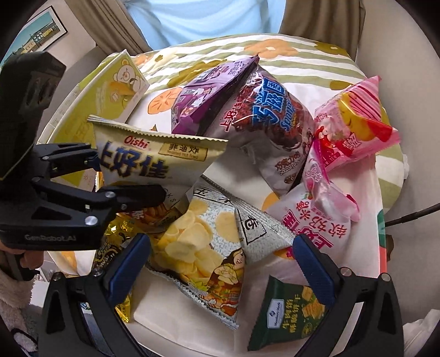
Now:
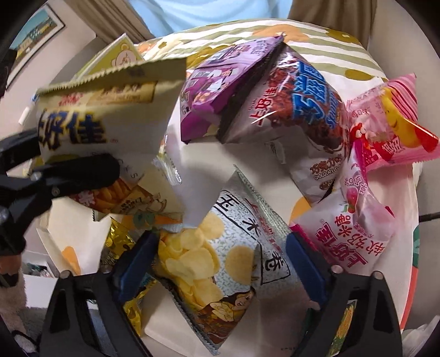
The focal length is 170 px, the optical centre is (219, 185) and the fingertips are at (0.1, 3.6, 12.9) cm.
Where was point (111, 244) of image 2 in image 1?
[109, 232]
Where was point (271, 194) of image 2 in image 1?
[245, 190]
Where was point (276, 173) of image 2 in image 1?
[251, 173]
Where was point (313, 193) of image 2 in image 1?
[279, 187]
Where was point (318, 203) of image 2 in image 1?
[285, 196]
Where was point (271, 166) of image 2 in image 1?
[246, 167]
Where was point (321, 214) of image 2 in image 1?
[286, 203]
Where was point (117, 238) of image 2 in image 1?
[115, 227]
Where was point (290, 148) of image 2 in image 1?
[258, 150]
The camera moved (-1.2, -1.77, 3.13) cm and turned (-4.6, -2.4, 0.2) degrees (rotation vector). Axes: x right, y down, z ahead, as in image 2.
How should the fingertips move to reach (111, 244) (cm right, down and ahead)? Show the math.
Same point in image 1: (109, 232)
Lens distortion: too large to triangulate
Estimated depth ~ 13.7 cm
Right of the camera ~ -10.8 cm
Down from the camera ~ 5.9 cm
From the fingertips = (right, down, depth) - fingertips = (-10.8, 5.9, 13.7) - (0.1, 3.6, 12.9) = (-10.9, 2.3, 0.8) cm
Between the fingers? no
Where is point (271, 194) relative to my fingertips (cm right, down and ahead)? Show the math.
Same point in image 1: (245, 190)
Lens distortion: too large to triangulate
Estimated depth ~ 14.9 cm
Right of the camera ~ 4.8 cm
Down from the camera ~ 0.8 cm
From the fingertips = (right, down, depth) - fingertips = (4.8, 0.8, 14.9) - (0.1, 3.6, 12.9) = (4.7, -2.8, 2.0) cm
Between the fingers? no
